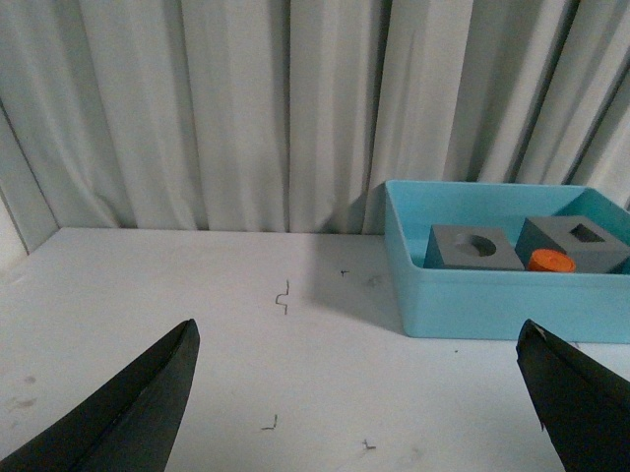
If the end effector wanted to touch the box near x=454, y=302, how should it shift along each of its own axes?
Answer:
14.2 centimetres right, then 19.9 centimetres down, then 25.6 centimetres forward
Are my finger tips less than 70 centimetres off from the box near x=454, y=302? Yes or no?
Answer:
yes
